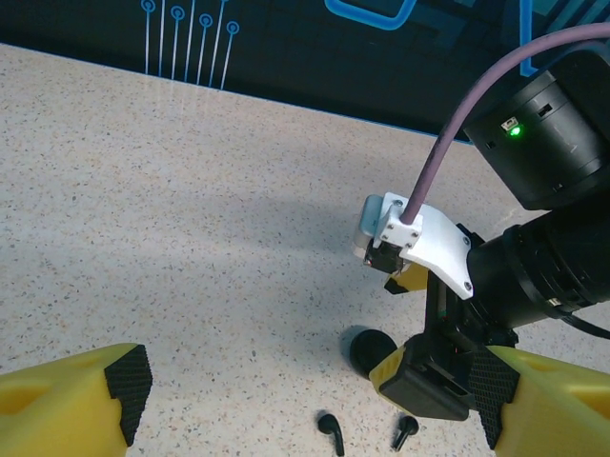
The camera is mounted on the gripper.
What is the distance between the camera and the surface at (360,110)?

0.664 meters.

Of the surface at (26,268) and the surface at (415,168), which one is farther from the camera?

The surface at (415,168).

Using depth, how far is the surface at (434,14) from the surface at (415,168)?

0.228 meters.

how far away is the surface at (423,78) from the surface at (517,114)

0.504 meters.

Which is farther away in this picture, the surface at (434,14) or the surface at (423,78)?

The surface at (423,78).

